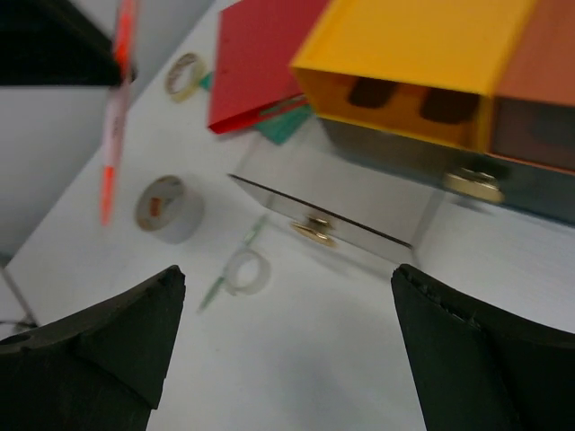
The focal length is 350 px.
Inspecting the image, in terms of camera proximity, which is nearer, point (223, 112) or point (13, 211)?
point (223, 112)

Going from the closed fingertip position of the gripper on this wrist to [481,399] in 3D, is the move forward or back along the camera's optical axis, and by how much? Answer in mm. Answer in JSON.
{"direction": "back", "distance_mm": 68}

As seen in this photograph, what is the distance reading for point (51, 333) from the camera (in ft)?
0.258

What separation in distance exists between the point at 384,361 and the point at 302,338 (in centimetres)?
8.4

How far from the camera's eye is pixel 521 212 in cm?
32.7

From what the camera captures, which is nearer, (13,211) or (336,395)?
(336,395)

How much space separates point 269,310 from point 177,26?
27.05 inches

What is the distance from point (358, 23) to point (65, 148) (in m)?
0.660

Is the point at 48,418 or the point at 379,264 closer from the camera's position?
the point at 48,418

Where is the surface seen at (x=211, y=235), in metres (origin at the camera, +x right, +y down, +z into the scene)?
(-0.106, 0.023, 0.466)

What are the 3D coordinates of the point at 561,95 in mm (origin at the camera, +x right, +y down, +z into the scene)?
(155, -71, 201)

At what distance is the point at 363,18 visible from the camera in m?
0.297

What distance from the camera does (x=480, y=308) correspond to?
94 mm

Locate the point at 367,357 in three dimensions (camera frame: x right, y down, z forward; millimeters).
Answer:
(71, 131, 329)

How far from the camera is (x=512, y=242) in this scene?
1.052ft

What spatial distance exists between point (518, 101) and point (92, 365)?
0.252 m

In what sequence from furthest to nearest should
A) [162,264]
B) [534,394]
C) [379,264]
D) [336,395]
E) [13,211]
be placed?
[13,211] → [162,264] → [379,264] → [336,395] → [534,394]

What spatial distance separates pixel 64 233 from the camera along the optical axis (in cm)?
59.8

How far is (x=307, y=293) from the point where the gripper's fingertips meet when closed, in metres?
0.238

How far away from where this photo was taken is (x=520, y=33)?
23.0cm

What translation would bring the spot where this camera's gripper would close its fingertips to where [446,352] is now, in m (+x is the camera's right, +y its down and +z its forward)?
(0.045, 0.014, -0.050)

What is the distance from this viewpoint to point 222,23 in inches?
24.87

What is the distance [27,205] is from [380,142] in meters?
0.714

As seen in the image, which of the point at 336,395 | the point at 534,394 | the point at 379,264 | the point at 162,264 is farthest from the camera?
the point at 162,264

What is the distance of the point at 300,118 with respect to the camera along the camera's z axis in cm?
47.8

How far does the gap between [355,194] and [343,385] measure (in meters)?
0.201

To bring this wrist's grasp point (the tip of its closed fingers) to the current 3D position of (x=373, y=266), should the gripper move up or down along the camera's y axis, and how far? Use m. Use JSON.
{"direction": "down", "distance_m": 0.026}
